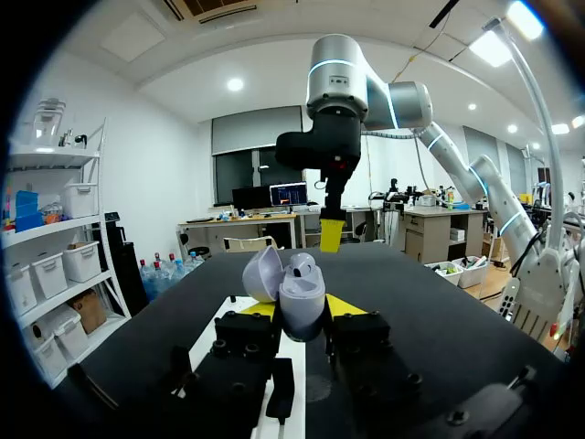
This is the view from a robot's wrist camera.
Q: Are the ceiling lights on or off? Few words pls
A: they're on
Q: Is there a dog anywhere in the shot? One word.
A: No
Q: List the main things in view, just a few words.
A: robot arm, black table, shelves with bins, desks, monitors, bottles
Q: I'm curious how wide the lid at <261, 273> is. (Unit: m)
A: 0.022 m
